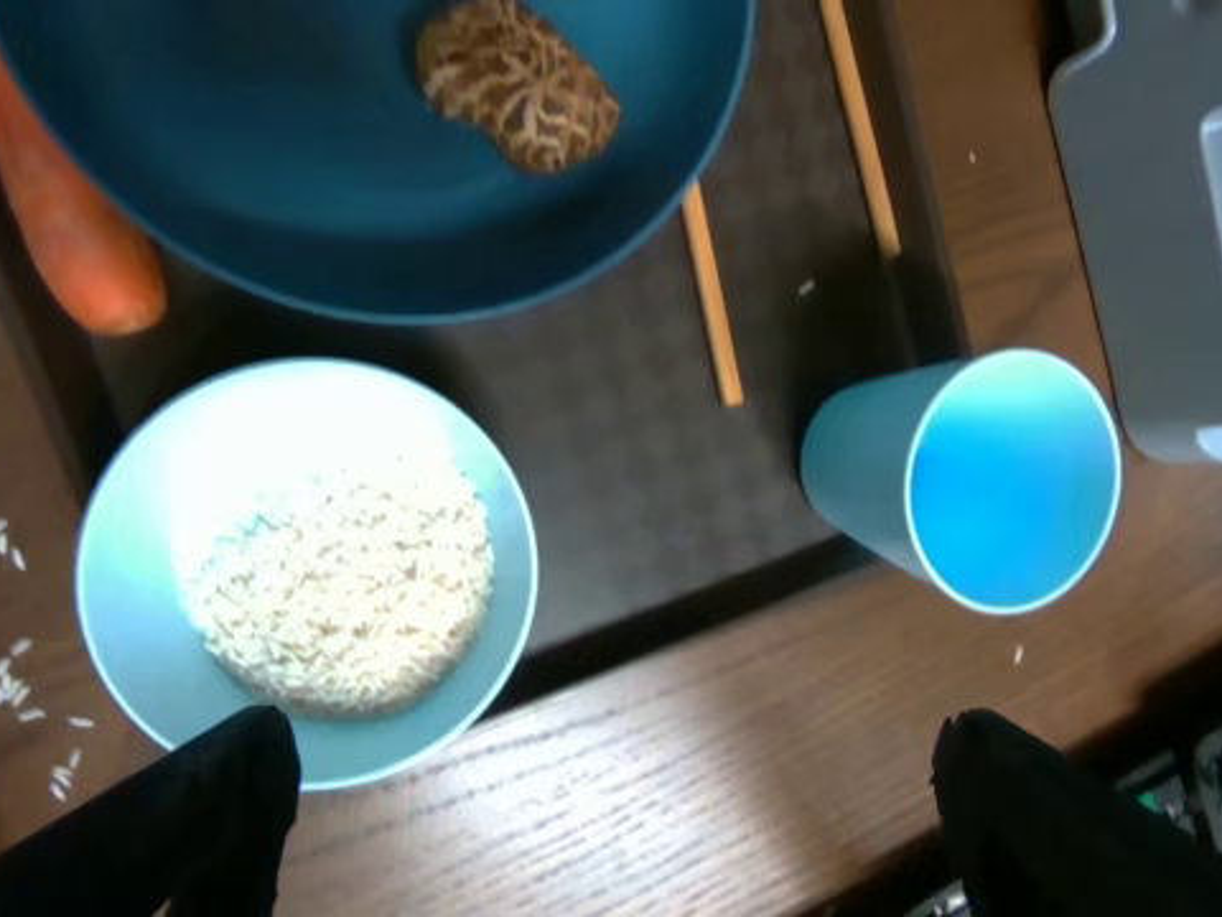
As the crow flies, the white bowl seen at 126,551 to the dark brown serving tray seen at 645,485 is one hundred sixty-one millimetres.
Measured across, the small blue cup seen at 963,480 comes to ninety millimetres.
The 3D distance between the small blue cup seen at 963,480 and the dark blue dish seen at 314,177 comes to two hundred thirty-nine millimetres.
Straight-line distance, the chopsticks seen at 714,322 to the orange carrot seen at 72,230: one hundred ninety-five millimetres.
